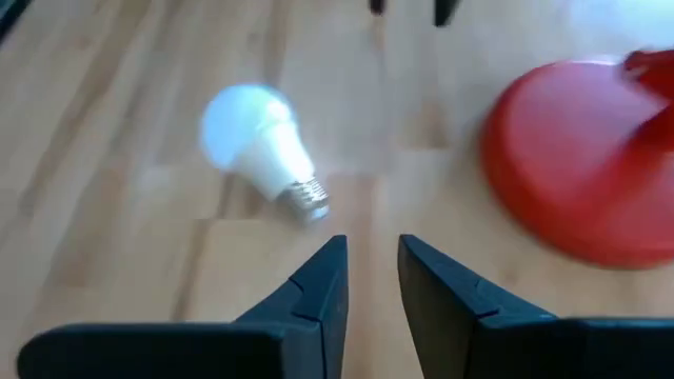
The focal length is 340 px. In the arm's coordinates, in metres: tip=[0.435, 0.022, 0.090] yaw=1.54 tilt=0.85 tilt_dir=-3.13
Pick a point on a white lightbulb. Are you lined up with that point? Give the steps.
White lightbulb: pixel (251, 142)
Spot straight below the gripper: (370, 301)
Gap right in the image ~ -0.066 m
Gap up in the image ~ 0.081 m
Image right, in the arm's axes = (cos(yaw), sin(yaw)) = (cos(1.54), sin(1.54)) = (0.031, 1.000)
Image up, in the arm's axes = (-sin(yaw), cos(yaw)) = (-1.000, 0.031)
Move = gap right * image right + gap up * image up = -0.066 * (0.031, 1.000) + 0.081 * (-1.000, 0.031) = (-0.083, -0.063) m
New position = tip + move = (0.435, 0.022) + (-0.083, -0.063) = (0.352, -0.041) m
Length of the move = sqrt((-0.083)**2 + (-0.063)**2) = 0.104 m
Lined up (within 0.02 m)? 0.104 >= 0.02, so no
